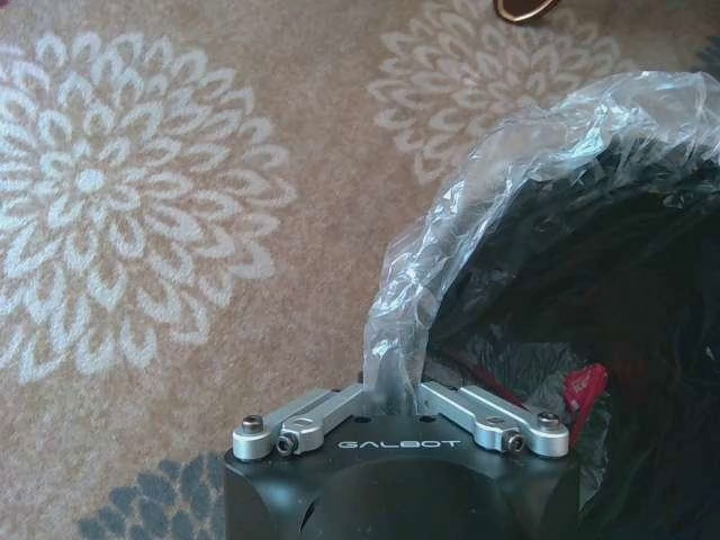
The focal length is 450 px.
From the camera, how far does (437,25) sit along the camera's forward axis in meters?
0.66

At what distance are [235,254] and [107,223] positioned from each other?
14.5cm

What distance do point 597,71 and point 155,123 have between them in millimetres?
646

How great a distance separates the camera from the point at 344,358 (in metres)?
0.47

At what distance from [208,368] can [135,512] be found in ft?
0.46

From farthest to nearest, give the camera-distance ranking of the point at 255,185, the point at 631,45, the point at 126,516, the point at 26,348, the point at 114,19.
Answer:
the point at 631,45
the point at 114,19
the point at 255,185
the point at 26,348
the point at 126,516

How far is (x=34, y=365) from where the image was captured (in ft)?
1.41

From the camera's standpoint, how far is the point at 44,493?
0.39 meters

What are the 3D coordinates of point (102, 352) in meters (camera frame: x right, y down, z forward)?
(-0.259, 0.077, 0.441)

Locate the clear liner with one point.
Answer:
(505, 181)

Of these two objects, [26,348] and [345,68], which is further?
[345,68]

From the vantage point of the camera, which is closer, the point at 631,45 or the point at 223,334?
the point at 223,334

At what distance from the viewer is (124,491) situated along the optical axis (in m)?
0.40

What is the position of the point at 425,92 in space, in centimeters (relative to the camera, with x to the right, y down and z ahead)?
(8.9, -25.5, 61.5)

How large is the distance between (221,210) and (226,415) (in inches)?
8.96

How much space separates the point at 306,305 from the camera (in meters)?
0.49

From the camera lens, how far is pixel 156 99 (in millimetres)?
549

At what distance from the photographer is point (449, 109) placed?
0.61 metres
